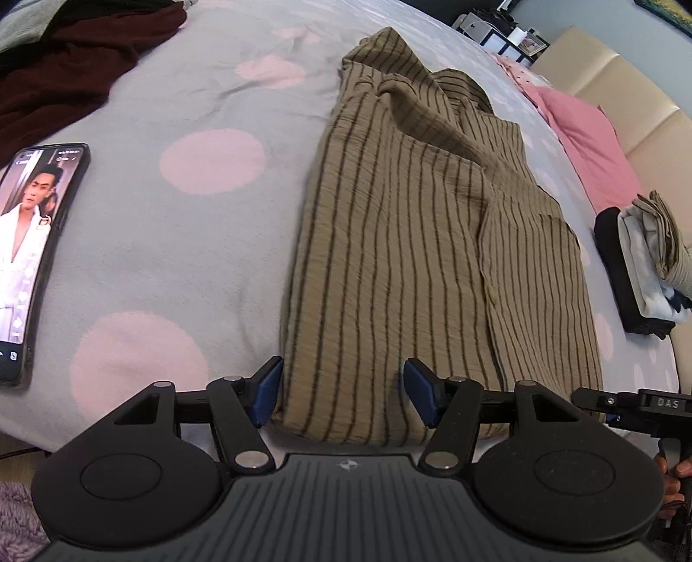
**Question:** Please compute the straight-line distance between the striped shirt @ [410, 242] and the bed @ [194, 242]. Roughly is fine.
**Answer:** 0.13 m

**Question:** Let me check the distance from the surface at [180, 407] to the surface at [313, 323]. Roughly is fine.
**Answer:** 0.08 m

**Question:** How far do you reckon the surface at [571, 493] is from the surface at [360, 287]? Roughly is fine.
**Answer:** 0.14 m

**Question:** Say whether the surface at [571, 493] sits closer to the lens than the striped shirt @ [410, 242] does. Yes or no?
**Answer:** Yes

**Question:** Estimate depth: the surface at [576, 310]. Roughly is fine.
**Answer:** 0.27 m

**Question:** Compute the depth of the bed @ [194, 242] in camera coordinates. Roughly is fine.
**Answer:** 0.17 m

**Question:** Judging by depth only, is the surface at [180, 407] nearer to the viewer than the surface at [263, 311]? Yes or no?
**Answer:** Yes

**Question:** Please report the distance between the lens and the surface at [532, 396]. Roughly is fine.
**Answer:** 0.08 m

